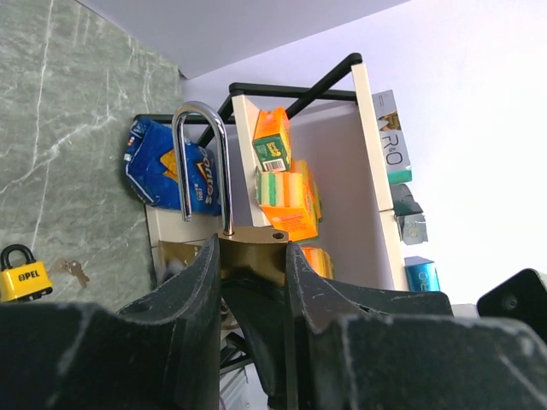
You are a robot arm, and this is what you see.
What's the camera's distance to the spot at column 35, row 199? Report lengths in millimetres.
438 mm
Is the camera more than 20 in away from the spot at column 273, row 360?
no
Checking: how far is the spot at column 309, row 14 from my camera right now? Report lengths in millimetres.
709 mm
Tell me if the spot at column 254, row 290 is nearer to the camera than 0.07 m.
no
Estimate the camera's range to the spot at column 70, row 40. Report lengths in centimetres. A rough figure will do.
54 cm
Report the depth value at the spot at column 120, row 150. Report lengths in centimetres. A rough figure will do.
60 cm
